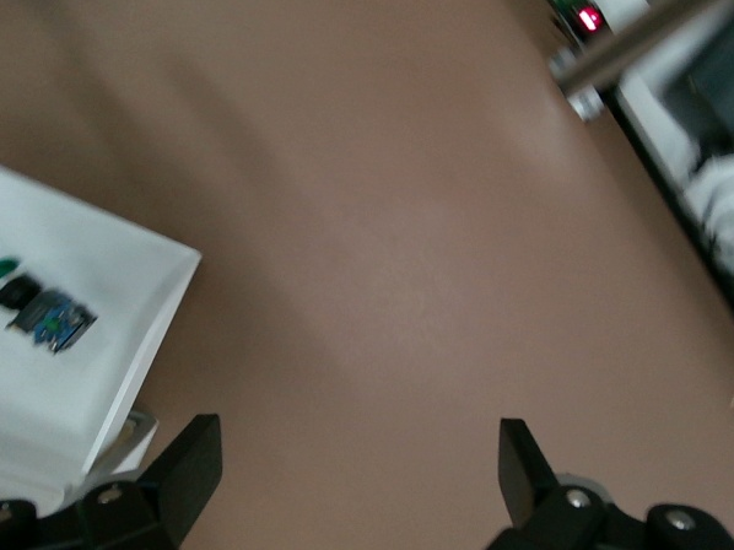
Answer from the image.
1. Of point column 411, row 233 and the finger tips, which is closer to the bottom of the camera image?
The finger tips.
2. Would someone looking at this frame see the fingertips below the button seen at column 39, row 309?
Yes.
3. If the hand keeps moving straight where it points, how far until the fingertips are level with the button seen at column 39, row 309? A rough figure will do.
24 centimetres.
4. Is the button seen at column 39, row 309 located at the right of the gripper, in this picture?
No.
